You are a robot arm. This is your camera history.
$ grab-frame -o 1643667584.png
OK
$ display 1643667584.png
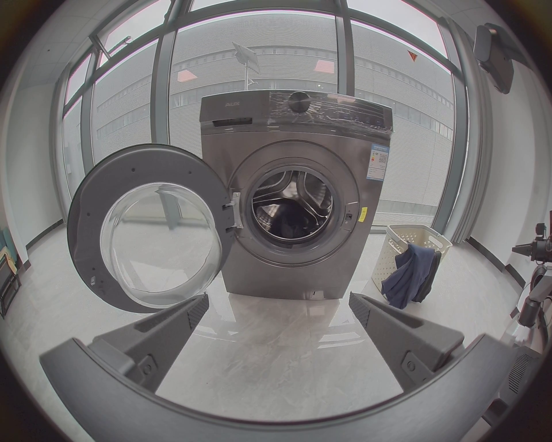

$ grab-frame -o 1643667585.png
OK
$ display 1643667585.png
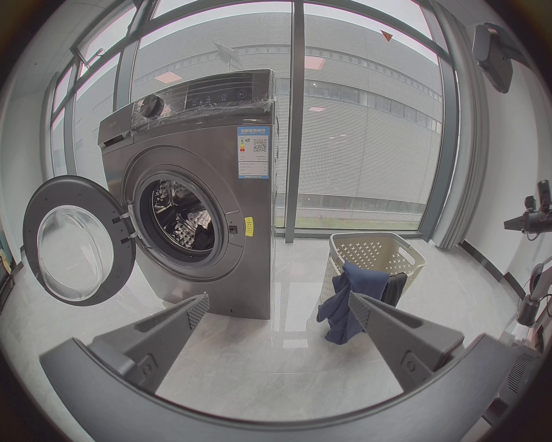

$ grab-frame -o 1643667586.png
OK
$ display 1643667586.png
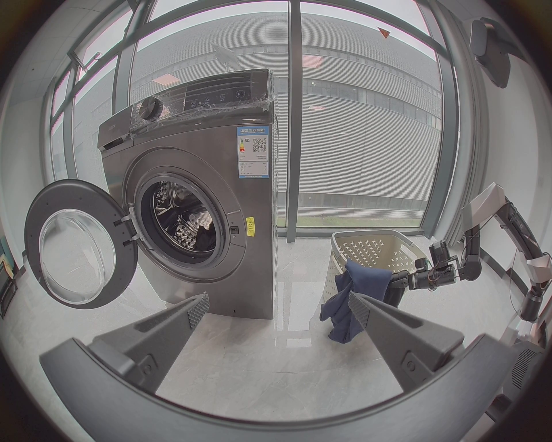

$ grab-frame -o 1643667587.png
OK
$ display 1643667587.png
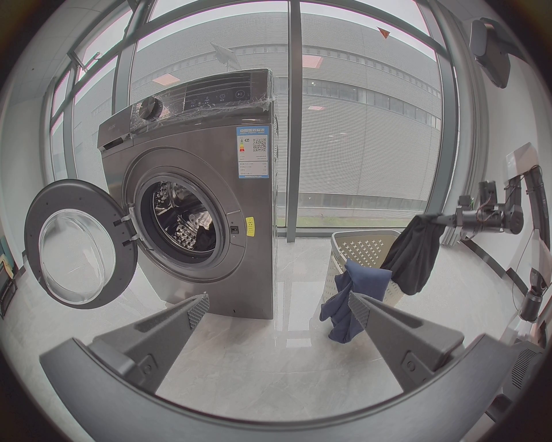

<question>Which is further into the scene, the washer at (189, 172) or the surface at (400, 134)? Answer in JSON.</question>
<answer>{"answer": "surface at (400, 134)"}</answer>
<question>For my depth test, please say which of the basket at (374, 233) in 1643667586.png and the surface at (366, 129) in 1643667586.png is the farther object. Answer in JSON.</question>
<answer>{"answer": "surface at (366, 129) in 1643667586.png"}</answer>
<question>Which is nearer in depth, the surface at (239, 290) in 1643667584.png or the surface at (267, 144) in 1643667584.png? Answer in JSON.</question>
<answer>{"answer": "surface at (267, 144) in 1643667584.png"}</answer>
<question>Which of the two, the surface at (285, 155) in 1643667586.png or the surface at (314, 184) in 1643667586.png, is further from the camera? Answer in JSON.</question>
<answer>{"answer": "surface at (314, 184) in 1643667586.png"}</answer>
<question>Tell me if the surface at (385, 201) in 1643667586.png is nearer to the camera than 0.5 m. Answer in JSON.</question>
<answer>{"answer": false}</answer>
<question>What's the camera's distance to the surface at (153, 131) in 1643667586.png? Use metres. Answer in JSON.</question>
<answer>{"answer_m": 0.265}</answer>
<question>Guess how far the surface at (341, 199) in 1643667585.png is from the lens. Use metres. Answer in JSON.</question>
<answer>{"answer_m": 1.154}</answer>
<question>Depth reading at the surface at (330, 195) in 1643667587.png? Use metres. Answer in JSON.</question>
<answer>{"answer_m": 1.142}</answer>
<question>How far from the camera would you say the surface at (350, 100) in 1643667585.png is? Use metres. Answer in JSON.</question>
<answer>{"answer_m": 0.812}</answer>
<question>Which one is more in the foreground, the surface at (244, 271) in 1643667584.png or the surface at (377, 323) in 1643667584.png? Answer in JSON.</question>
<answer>{"answer": "surface at (377, 323) in 1643667584.png"}</answer>
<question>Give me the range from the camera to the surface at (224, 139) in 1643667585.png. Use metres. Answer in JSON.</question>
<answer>{"answer_m": 0.280}</answer>
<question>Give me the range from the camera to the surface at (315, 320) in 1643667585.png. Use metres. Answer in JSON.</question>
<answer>{"answer_m": 0.585}</answer>
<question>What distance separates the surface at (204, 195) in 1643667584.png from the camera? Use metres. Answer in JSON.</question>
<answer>{"answer_m": 0.366}</answer>
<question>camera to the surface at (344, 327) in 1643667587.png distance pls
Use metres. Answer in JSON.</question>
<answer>{"answer_m": 0.425}</answer>
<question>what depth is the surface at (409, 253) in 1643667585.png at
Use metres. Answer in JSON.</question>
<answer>{"answer_m": 0.509}</answer>
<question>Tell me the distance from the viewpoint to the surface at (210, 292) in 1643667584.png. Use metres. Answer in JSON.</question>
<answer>{"answer_m": 0.705}</answer>
